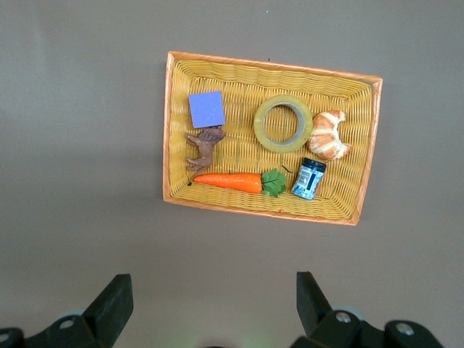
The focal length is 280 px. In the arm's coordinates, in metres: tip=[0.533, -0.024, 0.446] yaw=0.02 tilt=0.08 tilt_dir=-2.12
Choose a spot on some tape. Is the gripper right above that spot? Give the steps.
Tape: at (291, 145)
Where the gripper would land: (235, 165)
Gap right in the image ≈ 0.108 m
Gap up in the image ≈ 0.044 m
Image right, in the arm's axes = (cos(yaw), sin(yaw)) = (cos(0.02), sin(0.02)) = (1.000, 0.020)
Image up, in the arm's axes = (-sin(yaw), cos(yaw)) = (-0.020, 1.000)
Move = gap right × image right + gap up × image up = 0.108 × (1.000, 0.020) + 0.044 × (-0.020, 1.000) = (0.107, 0.046) m
New position = tip + move = (0.533, -0.024) + (0.107, 0.046) = (0.640, 0.022) m
Length of the move = √(0.107² + 0.046²) = 0.116 m
Lined up (within 0.02 m)? 0.116 ≥ 0.02, so no
